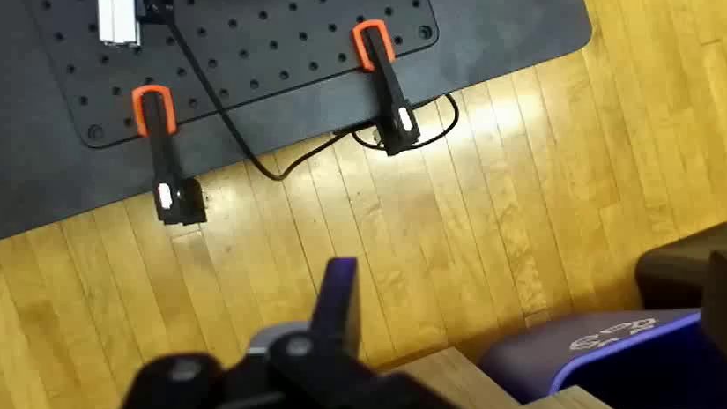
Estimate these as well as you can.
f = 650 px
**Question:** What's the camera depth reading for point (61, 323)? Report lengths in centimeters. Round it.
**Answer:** 121

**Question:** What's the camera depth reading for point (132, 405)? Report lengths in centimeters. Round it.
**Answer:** 10

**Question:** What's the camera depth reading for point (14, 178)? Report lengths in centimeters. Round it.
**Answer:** 50

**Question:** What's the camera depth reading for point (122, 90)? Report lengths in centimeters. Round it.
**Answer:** 51

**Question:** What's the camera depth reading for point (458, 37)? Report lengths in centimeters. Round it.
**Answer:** 55

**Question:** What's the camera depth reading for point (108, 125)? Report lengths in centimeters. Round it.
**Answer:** 51

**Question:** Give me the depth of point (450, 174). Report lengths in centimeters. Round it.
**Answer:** 131

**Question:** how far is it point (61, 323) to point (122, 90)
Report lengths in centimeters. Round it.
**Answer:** 85

